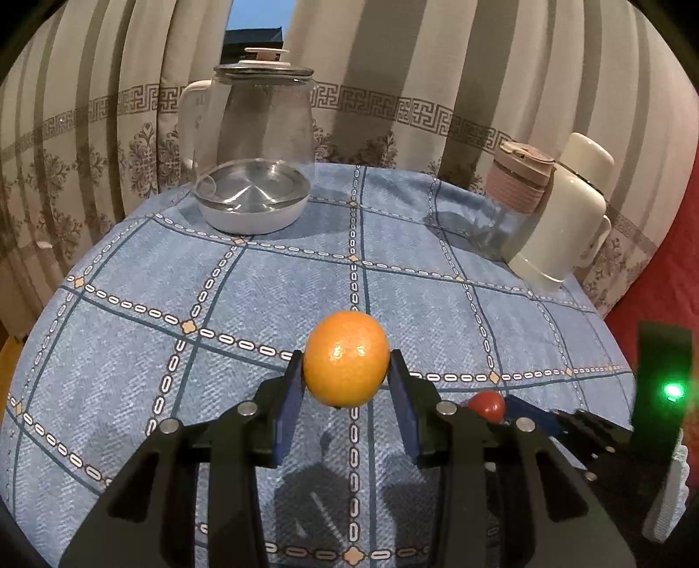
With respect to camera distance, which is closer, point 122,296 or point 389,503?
point 389,503

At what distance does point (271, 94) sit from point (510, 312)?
13.61 inches

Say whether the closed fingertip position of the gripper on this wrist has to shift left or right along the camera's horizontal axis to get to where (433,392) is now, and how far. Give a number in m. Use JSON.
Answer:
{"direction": "right", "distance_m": 0.031}

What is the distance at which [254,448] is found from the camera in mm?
64

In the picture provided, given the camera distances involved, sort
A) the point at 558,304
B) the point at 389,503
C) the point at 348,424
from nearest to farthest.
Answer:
the point at 389,503
the point at 348,424
the point at 558,304

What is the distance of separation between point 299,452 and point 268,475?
0.02 meters

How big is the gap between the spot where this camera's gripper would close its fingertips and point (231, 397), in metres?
0.08

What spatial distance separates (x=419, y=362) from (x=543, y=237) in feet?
0.92

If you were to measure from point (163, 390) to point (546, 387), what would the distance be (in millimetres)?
325

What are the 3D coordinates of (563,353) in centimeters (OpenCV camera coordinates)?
(25.8, 7.8, 23.6)

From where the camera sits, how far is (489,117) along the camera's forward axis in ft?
1.21

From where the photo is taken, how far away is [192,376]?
150 millimetres

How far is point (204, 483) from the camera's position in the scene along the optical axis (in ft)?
0.36

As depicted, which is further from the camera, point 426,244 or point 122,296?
point 426,244

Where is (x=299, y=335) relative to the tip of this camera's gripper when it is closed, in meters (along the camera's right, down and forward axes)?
(-0.036, 0.001, 0.068)

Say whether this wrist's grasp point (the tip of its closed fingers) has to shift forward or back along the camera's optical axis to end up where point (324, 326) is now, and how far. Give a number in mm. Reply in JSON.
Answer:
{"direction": "back", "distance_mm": 18}

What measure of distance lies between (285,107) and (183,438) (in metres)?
0.28

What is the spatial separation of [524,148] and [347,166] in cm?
27.1

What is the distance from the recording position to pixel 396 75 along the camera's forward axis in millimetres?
355

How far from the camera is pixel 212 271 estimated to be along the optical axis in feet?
0.73

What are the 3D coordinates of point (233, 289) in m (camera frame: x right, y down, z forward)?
(-0.097, 0.001, 0.215)

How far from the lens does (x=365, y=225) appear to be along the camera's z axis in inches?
13.51

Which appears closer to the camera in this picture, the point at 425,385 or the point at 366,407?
the point at 425,385

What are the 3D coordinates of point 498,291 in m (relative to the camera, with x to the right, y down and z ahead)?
(0.189, 0.004, 0.298)

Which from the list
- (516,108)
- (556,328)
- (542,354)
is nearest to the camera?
(542,354)

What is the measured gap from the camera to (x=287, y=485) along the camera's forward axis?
0.393ft

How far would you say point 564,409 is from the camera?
18.2 cm
